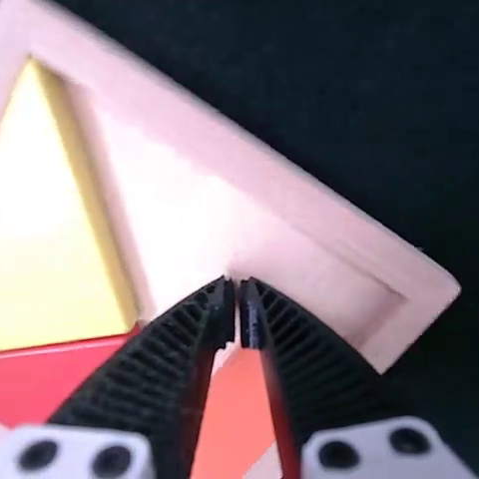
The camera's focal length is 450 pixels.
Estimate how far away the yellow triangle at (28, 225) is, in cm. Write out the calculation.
True size ~ 6.8 cm
Edge pixels: (10, 98), (45, 344)
Apparent size = sqrt((45 - 10)**2 + (344 - 98)**2) = 248 px
Distance from the camera = focal length * true size / apparent size = 450 * 6.8 / 248 = 12.3 cm
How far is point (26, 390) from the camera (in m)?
0.14
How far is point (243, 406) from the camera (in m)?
0.14
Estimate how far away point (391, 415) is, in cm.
8.3
